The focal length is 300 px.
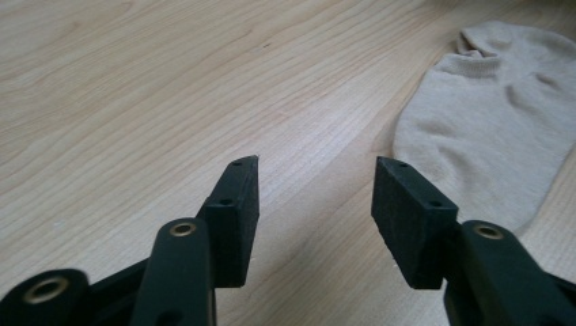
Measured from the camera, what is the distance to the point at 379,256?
13.3cm

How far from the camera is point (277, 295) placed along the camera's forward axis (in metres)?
0.124

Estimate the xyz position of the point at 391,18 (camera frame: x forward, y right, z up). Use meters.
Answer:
(0.227, 0.080, 0.112)

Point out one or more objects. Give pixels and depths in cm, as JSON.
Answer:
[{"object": "flat sock", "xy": [496, 116], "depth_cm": 16.7}]

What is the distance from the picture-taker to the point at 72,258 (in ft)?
0.429

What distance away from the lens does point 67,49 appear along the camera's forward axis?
8.06 inches

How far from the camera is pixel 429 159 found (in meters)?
0.152

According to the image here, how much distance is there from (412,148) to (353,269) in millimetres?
70

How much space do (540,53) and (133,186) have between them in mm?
265

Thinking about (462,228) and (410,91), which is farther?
(410,91)

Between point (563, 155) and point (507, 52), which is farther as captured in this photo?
point (507, 52)

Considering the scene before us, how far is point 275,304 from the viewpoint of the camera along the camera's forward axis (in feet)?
0.401

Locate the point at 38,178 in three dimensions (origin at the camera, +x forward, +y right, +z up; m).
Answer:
(0.152, -0.129, -0.008)

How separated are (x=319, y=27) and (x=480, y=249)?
0.653 ft

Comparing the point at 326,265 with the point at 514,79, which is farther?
the point at 514,79

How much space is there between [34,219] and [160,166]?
0.062m

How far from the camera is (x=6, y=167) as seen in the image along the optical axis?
0.155 meters

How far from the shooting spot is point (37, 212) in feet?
0.465
